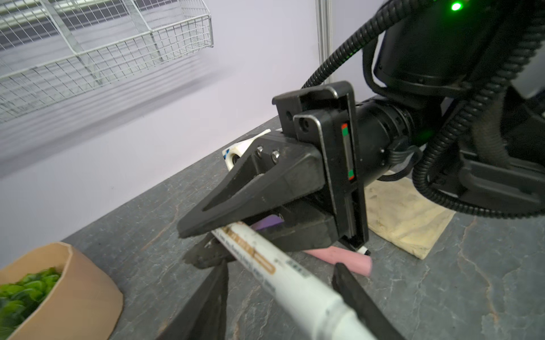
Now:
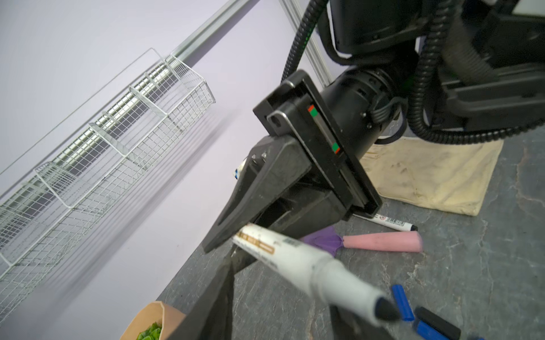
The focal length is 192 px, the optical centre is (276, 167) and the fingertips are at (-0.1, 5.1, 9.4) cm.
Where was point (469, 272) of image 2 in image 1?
[402, 308]
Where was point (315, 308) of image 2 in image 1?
[249, 300]
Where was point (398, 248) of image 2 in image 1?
[349, 266]
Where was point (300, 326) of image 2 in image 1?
[229, 314]
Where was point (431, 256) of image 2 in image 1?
[374, 283]
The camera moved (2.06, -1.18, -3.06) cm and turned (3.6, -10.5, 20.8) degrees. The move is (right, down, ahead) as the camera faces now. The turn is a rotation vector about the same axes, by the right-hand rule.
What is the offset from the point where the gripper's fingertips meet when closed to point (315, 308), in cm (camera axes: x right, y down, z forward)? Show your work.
In image 1: (249, 300)
Lens distortion: small, but non-square pixels can throw off triangulation
Depth by eye ≈ 29.5 cm
Right of the camera ≈ 6.0 cm
Down from the camera ≈ 20.4 cm
From the fingertips = (right, down, depth) − fingertips = (6.0, 20.4, 29.5) − (-0.1, 5.1, 9.4) = (6.1, 15.3, 20.1) cm
Between the fingers? no
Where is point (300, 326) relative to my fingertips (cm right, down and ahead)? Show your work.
In image 1: (229, 314)
Lens distortion: small, but non-square pixels can throw off triangulation
Depth by eye ≈ 29.2 cm
Right of the camera ≈ 3.7 cm
Down from the camera ≈ 22.7 cm
From the fingertips = (right, down, depth) − fingertips = (3.7, 22.7, 29.2) − (-0.1, 5.1, 9.4) = (3.8, 17.6, 19.8) cm
Between the fingers? no
